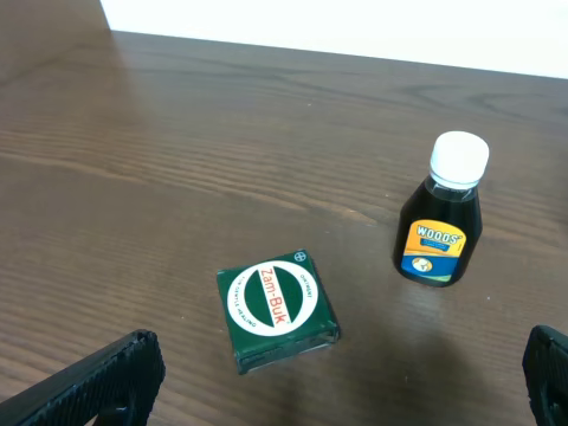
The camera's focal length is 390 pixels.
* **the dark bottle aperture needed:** 4.6 cm
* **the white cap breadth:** 2.9 cm
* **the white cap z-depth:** 21.4 cm
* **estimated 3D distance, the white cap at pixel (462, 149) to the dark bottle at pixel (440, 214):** 4.3 cm
